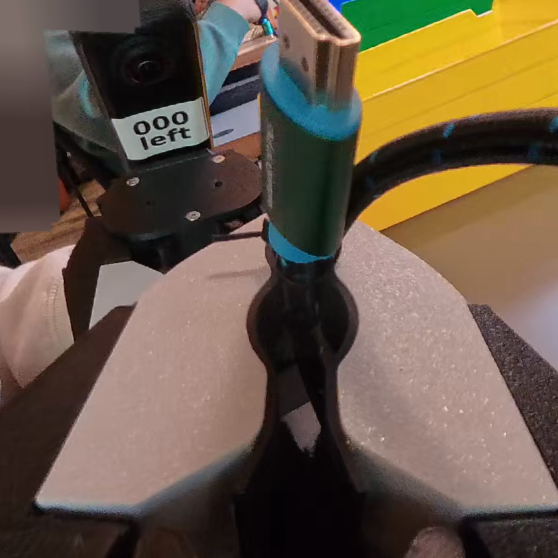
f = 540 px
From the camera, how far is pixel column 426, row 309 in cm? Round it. 9cm.
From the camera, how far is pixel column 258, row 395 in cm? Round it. 8cm.
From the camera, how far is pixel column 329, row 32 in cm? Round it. 6cm.
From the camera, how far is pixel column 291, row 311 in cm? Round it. 11cm.
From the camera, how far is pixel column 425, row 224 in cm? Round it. 39cm.
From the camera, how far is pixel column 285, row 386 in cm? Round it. 25cm.
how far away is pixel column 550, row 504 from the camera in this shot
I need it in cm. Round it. 6cm.
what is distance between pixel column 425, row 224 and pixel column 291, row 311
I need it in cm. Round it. 31cm.
